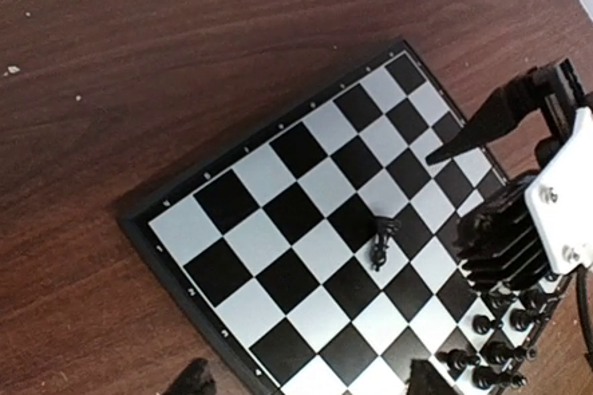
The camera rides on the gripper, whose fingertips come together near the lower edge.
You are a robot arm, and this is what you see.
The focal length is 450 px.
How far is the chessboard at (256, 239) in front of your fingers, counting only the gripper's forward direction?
16.6 centimeters

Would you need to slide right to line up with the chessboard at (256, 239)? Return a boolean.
False

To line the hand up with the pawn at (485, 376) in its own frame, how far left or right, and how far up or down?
13.0 centimeters right, then 19.0 centimeters down

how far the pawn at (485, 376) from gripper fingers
26.7 centimeters

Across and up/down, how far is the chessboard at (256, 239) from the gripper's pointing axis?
3.5 centimeters left, then 7.9 centimeters down

